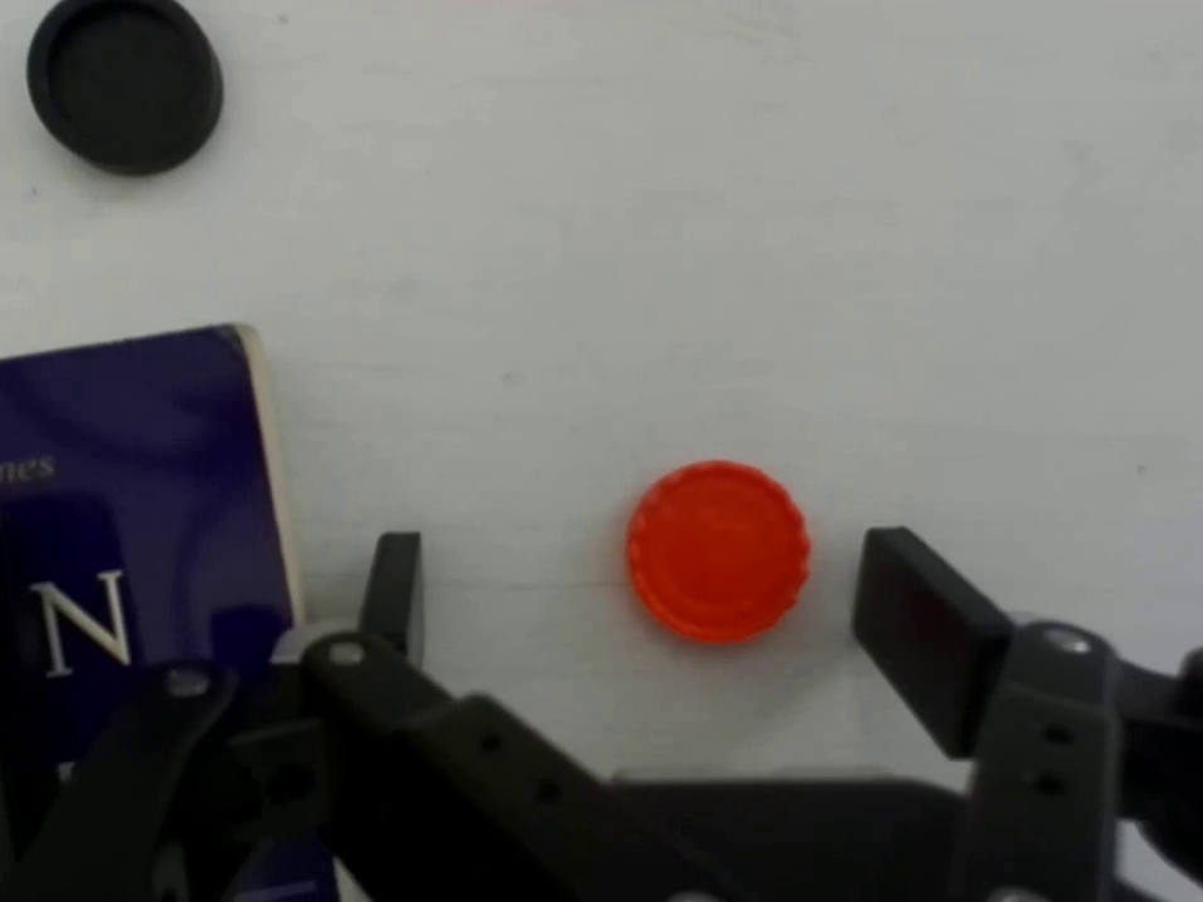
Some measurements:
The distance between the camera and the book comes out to 13.3 cm.
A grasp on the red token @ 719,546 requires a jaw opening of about 3.2 cm.
